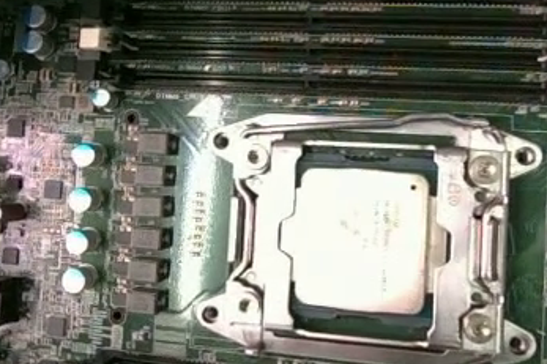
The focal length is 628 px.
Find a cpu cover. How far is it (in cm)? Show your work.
Location: (468, 221)
Edges: (360, 361), (366, 119)
Span in pixels = √((366 − 360)² + (361 − 119)²) = 242 px
True span ≈ 7.5 cm
Depth = focal length × true span ÷ span in pixels = 628 × 7.5 ÷ 242 = 19.5 cm
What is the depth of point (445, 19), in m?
0.192
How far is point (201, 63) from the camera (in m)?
0.209
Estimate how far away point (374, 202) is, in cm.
18.7
